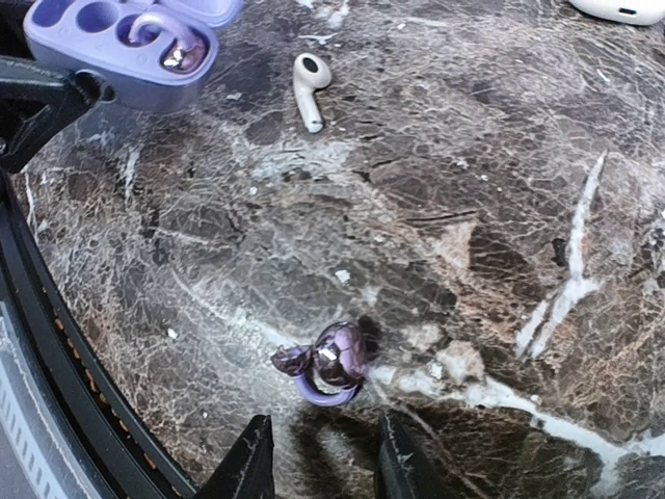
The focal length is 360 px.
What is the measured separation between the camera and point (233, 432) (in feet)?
0.364

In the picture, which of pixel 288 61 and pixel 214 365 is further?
pixel 288 61

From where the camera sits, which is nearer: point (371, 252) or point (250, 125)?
point (371, 252)

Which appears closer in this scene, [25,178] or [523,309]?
[523,309]

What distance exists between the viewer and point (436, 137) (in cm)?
11.1

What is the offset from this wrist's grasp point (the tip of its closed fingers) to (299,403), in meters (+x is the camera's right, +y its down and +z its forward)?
(-0.008, -0.003, 0.013)

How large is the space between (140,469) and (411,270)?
0.139 m

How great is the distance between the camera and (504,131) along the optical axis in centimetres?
10.4

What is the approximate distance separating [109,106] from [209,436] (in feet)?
0.646

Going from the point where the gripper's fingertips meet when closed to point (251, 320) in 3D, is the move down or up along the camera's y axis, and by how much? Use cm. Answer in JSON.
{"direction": "up", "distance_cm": 2.8}

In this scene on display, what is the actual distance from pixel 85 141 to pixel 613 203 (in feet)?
0.879

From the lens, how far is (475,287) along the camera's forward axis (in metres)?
0.097

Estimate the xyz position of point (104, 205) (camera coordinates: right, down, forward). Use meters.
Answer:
(-0.114, -0.024, 0.161)

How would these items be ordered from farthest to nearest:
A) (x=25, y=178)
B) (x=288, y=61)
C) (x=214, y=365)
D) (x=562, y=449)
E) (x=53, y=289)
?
(x=25, y=178) > (x=53, y=289) > (x=288, y=61) > (x=214, y=365) > (x=562, y=449)

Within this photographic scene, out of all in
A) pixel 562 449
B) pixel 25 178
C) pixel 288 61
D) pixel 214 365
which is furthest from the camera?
pixel 25 178

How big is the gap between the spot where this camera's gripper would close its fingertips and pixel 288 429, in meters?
0.017

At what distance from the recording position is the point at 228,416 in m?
0.113

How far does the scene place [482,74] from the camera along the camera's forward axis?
0.111 meters

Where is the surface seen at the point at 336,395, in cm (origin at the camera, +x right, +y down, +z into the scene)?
(0.4, 4.3, 10.0)

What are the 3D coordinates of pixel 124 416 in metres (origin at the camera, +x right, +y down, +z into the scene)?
(-0.087, 0.073, 0.128)

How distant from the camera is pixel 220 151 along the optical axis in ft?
0.461

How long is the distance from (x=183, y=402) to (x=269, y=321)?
1.93 inches

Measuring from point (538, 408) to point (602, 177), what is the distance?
7.5 cm

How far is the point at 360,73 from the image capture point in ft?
0.418

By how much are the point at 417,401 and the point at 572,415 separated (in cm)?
4.8

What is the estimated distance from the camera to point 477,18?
11.7 centimetres

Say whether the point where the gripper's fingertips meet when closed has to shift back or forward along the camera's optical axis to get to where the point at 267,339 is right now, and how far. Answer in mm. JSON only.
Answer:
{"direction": "forward", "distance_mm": 21}
